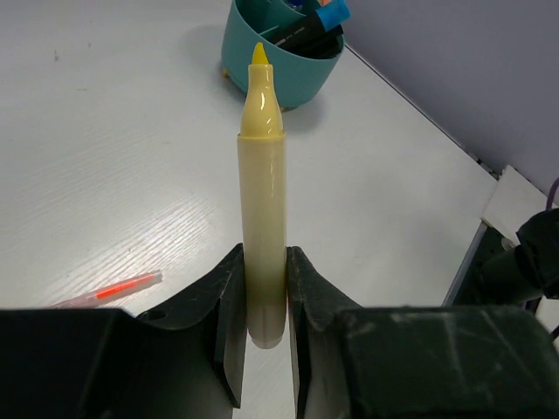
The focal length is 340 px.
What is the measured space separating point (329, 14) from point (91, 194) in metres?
0.32

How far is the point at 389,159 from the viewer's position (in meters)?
0.51

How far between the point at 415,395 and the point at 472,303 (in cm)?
45.0

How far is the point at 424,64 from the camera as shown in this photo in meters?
0.63

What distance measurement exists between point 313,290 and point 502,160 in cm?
68.8

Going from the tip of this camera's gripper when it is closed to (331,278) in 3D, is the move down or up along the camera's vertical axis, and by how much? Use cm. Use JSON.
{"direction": "down", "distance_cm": 5.1}

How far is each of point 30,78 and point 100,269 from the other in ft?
0.74

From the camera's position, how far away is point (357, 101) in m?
0.56

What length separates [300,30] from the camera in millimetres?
387

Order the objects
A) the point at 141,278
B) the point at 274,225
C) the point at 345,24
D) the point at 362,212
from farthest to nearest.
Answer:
1. the point at 345,24
2. the point at 362,212
3. the point at 141,278
4. the point at 274,225

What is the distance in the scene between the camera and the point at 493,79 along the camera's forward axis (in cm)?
58.1

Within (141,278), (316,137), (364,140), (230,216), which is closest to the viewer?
(141,278)

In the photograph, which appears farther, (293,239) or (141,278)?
(293,239)

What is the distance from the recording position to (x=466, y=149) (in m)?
0.66

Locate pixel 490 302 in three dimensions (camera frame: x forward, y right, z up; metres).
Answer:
(0.418, 0.257, -0.109)

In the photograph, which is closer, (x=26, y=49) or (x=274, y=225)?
(x=274, y=225)

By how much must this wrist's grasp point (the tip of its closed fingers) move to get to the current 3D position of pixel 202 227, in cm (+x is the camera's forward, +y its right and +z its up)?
(18.6, -7.2, 0.4)

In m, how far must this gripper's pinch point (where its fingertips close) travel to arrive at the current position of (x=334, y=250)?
0.24

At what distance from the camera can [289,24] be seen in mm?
399

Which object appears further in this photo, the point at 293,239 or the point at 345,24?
the point at 345,24

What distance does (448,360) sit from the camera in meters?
0.03

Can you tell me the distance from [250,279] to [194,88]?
0.39 metres

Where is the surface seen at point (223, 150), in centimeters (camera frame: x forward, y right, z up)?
(39.6, -6.8, 7.4)

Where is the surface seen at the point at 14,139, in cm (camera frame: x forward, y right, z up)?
(31.0, -24.5, 6.9)

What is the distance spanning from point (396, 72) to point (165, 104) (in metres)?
0.48

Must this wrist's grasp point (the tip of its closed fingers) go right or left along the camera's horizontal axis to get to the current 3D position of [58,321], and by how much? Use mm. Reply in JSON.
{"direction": "left", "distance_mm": 17}

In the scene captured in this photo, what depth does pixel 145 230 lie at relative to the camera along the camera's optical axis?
0.31 meters
